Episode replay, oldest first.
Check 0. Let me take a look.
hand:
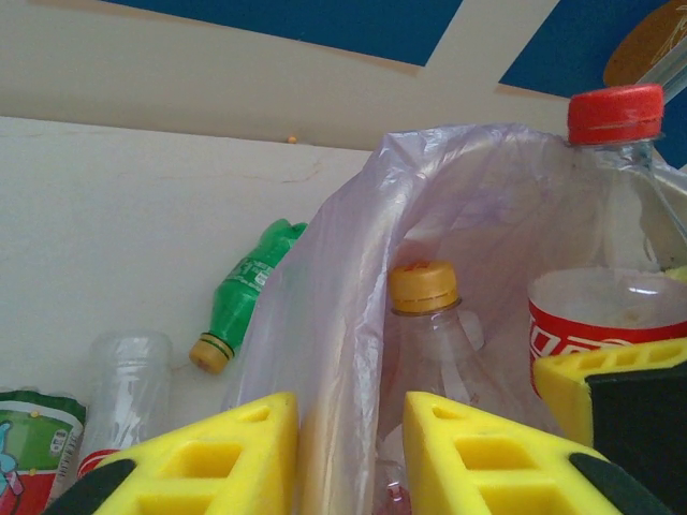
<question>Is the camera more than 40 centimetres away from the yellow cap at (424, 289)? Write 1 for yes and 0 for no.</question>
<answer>0</answer>
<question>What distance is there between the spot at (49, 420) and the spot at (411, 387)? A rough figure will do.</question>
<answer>Approx. 22 centimetres</answer>
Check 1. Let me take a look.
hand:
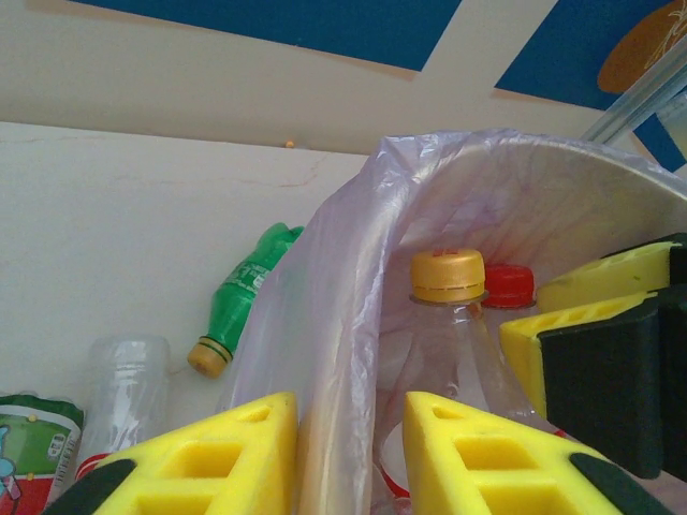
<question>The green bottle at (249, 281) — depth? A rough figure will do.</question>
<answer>Approx. 36 centimetres</answer>
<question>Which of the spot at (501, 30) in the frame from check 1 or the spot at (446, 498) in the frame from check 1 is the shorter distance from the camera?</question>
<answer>The spot at (446, 498) in the frame from check 1</answer>
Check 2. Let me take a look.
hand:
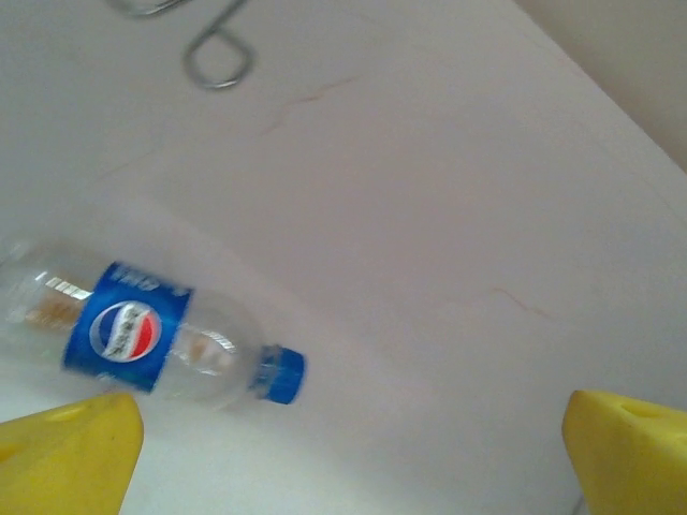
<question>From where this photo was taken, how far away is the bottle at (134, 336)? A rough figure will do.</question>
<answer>Approx. 19 centimetres</answer>
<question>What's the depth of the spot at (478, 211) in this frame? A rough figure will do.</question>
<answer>Approx. 36 centimetres</answer>
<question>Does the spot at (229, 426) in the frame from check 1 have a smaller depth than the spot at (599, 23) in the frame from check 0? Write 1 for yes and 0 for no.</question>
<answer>1</answer>
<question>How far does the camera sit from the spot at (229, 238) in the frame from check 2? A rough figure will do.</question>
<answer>Approx. 27 centimetres</answer>
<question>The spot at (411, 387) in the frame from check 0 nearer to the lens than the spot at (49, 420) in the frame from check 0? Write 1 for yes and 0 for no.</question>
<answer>1</answer>
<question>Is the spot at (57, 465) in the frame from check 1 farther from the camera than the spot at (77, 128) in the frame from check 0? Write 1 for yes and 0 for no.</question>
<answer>0</answer>
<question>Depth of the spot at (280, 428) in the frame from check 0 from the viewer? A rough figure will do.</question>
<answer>Approx. 7 centimetres</answer>
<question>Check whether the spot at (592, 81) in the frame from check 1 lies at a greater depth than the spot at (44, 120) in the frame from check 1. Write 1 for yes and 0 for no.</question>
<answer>1</answer>
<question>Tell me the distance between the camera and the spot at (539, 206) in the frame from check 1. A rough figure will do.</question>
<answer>Approx. 20 centimetres</answer>
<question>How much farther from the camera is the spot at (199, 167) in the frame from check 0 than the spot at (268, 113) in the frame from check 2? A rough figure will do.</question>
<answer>17 centimetres</answer>
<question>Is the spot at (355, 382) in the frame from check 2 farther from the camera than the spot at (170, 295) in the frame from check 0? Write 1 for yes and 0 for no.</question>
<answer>0</answer>
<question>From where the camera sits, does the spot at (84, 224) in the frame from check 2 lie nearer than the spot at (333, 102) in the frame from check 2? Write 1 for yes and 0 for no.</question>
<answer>1</answer>
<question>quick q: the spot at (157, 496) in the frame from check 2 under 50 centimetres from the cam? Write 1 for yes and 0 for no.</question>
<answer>1</answer>
